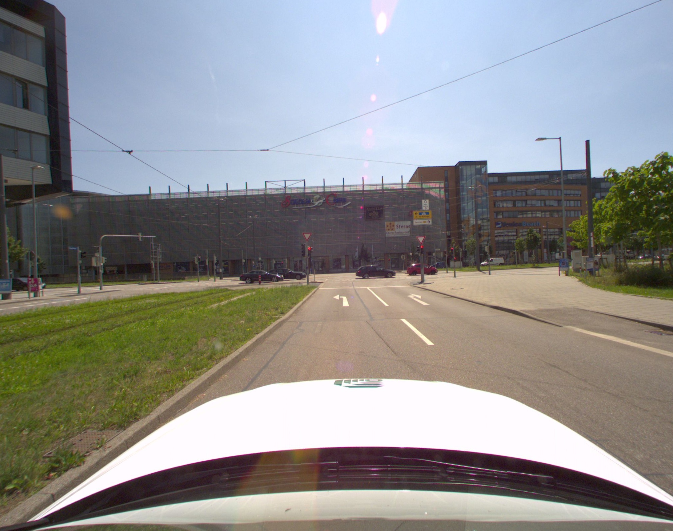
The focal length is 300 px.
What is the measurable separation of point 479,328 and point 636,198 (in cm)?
1407

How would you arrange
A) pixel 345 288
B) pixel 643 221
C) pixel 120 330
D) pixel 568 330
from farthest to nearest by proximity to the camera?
pixel 345 288
pixel 643 221
pixel 120 330
pixel 568 330

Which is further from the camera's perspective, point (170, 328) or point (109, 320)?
point (109, 320)

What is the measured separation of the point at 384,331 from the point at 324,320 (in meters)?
2.25

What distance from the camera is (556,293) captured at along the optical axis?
1185 centimetres

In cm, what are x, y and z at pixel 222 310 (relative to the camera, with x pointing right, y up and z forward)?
(-392, -152, 1054)

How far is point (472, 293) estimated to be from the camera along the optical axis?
559 inches

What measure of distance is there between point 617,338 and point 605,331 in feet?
2.37

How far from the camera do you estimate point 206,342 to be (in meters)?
6.05

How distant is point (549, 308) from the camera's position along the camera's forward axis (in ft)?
29.3

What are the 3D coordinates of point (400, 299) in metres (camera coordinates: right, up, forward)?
(2.98, -1.58, 13.76)

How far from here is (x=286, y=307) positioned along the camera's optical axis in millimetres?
10920

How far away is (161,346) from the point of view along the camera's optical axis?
19.2 ft

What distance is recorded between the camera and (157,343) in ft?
20.0

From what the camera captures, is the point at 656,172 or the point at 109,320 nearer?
the point at 109,320

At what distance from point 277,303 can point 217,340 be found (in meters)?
5.60

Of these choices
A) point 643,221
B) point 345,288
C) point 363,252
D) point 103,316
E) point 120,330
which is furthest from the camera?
point 363,252

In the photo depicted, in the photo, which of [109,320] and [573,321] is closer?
[573,321]

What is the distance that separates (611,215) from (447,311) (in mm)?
11074

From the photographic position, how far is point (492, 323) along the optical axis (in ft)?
24.8

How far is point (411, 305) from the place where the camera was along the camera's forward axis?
11478mm

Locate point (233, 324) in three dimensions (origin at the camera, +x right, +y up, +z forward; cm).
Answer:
(-265, -150, 788)

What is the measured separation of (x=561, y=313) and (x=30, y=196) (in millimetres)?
34255
